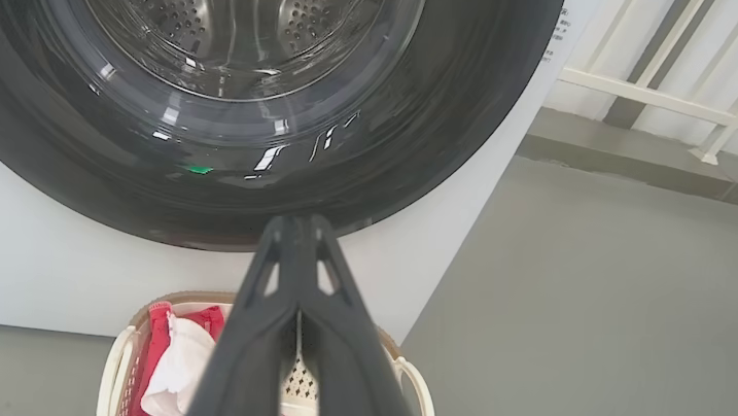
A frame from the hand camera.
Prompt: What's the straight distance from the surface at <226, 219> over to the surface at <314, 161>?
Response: 10.1 cm

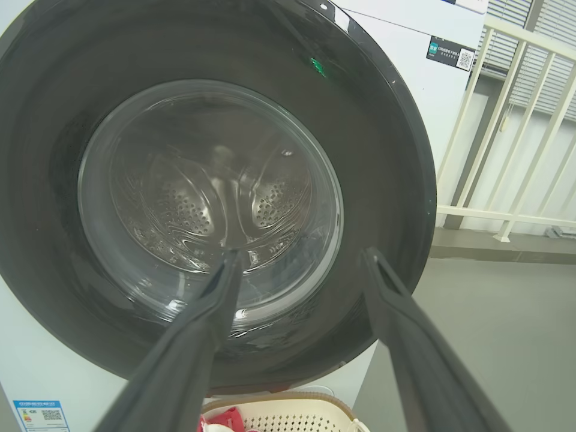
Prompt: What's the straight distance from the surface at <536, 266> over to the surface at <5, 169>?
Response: 215.1 cm

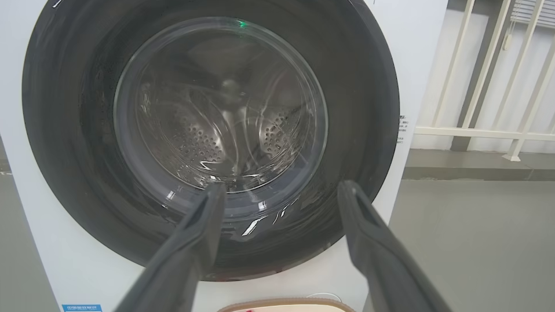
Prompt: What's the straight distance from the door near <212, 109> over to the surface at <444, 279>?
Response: 83.7 cm

